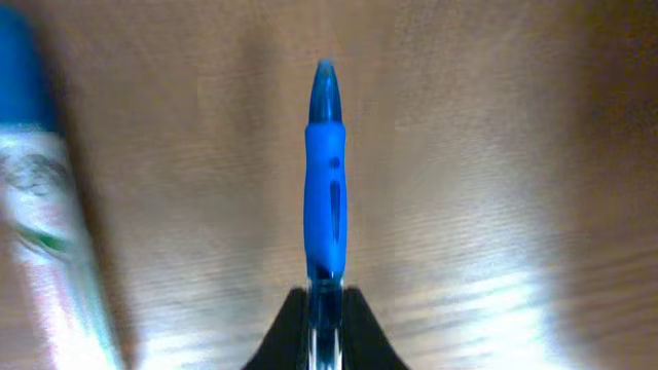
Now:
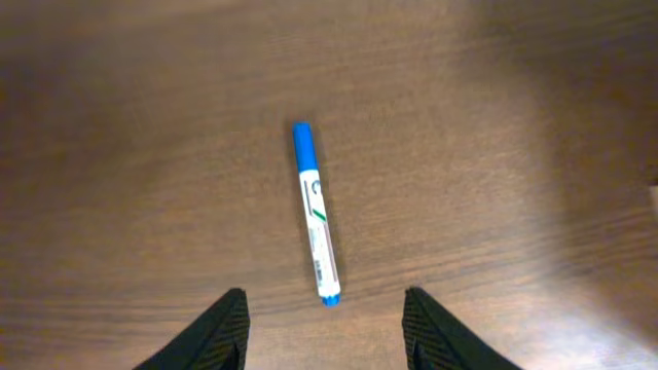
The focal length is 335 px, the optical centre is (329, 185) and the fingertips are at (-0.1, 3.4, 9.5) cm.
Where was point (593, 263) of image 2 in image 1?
[601, 324]
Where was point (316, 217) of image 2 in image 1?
[39, 246]
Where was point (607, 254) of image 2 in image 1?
[624, 311]
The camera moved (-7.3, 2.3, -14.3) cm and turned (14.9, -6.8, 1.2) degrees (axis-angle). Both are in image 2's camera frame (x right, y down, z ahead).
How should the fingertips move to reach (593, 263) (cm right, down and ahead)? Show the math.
Match in image 1: (601, 324)
Lens distortion: small
Without the rotation = (601, 324) rotated by (-14.9, 6.8, -1.2) degrees = (738, 461)
Disparity in y = 461 - 263 = 198 px
Pixels from centre = 461 - 185 = 276 px
Depth = (focal length × move down - pixels from centre × move ahead) / disparity = (335 × 2.3 - 276 × (-14.3)) / 198 = (770.5 - (-3946.8)) / 198 = 4717.3 / 198 = 23.8 cm
Right of the camera ≈ 19.0 cm
Down from the camera ≈ 5.6 cm
From the fingertips = (right, down, depth) - fingertips = (19.0, 5.6, 23.8) - (-0.1, 3.4, 9.5) = (19.1, 2.2, 14.3) cm
Between the fingers? no
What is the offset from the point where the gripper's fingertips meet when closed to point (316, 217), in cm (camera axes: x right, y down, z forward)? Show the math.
Match in image 1: (39, 246)
Lens distortion: small
Without the rotation = (39, 246) rotated by (-14.9, 6.8, -1.2) degrees = (84, 338)
Disparity in x = 84 - 316 = -232 px
Pixels from centre = 84 - 329 = -245 px
Depth = (focal length × move right - pixels from centre × move ahead) / disparity = (335 × (-7.3) - (-245) × (-14.3)) / (-232) = (-2445.5 - 3503.5) / (-232) = -5949 / (-232) = 25.6 cm
Right of the camera = (x - centre x) × depth / focal length = (316 - 329) × 25.6 / 335 = -1.0 cm
Down from the camera = (y - centre y) × depth / focal length = (217 - 185) × 25.6 / 335 = 2.4 cm
From the fingertips = (right, down, depth) - fingertips = (-1.0, 2.4, 25.6) - (-0.1, 3.4, 9.5) = (-0.9, -1.0, 16.1) cm
Between the fingers? no
